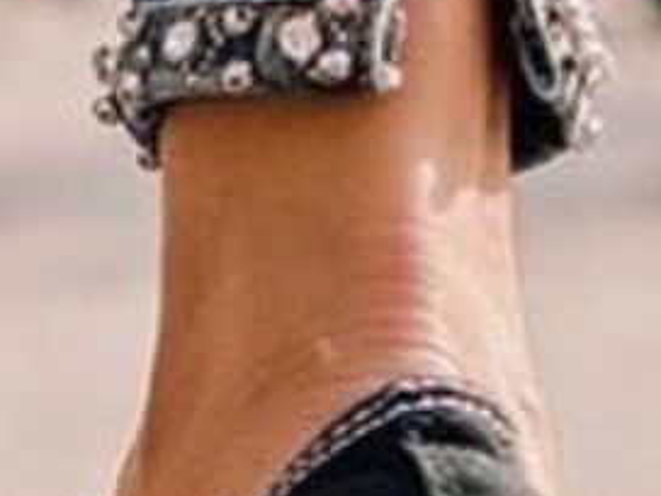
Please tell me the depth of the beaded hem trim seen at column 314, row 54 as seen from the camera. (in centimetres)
I'd estimate 143cm.
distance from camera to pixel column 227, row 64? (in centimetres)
Around 144cm.
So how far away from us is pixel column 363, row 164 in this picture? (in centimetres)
143cm.
